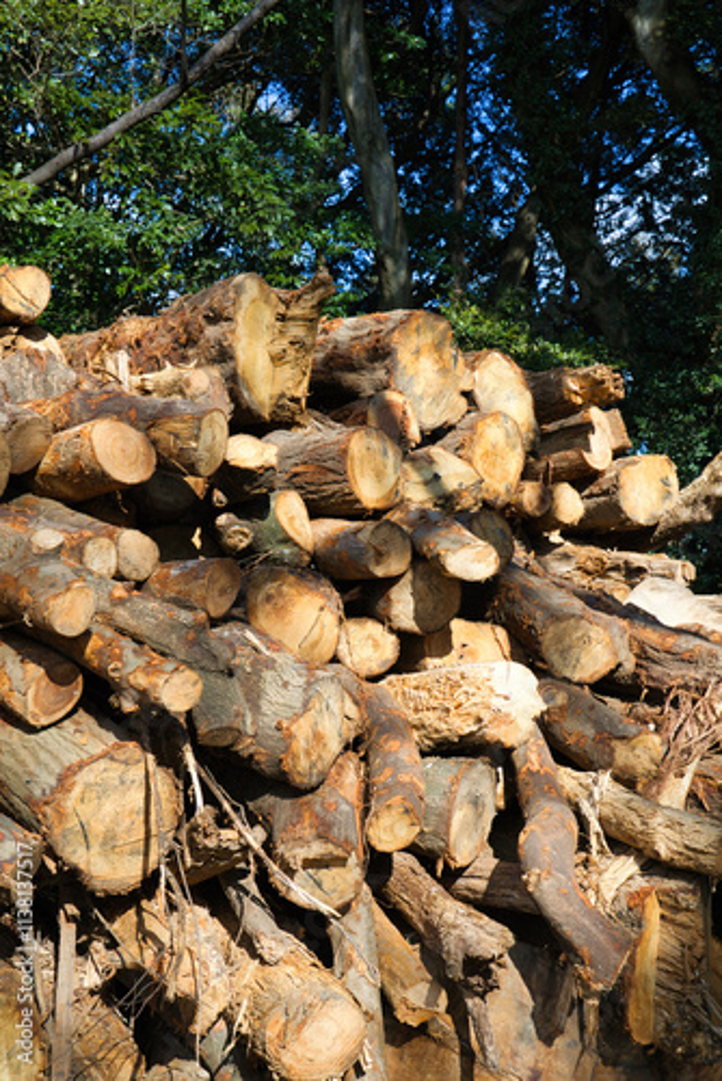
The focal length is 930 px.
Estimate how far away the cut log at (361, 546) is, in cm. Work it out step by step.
Opposite edges: (313, 550), (412, 550)
Real size ≈ 36.7 cm
Size in the image = 412 − 313 = 99 px
Depth = focal length × real size / size in the image = 930 × 36.7 / 99 = 344.8 cm
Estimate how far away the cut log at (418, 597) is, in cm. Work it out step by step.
Opposite edges: (364, 597), (461, 597)
Real size ≈ 37.2 cm
Size in the image = 461 − 364 = 97 px
Depth = focal length × real size / size in the image = 930 × 37.2 / 97 = 356.7 cm
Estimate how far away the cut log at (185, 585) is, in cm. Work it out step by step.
Opposite edges: (142, 588), (240, 588)
Real size ≈ 33.3 cm
Size in the image = 240 − 142 = 98 px
Depth = focal length × real size / size in the image = 930 × 33.3 / 98 = 316.0 cm
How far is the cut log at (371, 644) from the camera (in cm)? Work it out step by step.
Opposite edges: (336, 648), (399, 648)
Real size ≈ 24.5 cm
Size in the image = 399 − 336 = 63 px
Depth = focal length × real size / size in the image = 930 × 24.5 / 63 = 361.7 cm
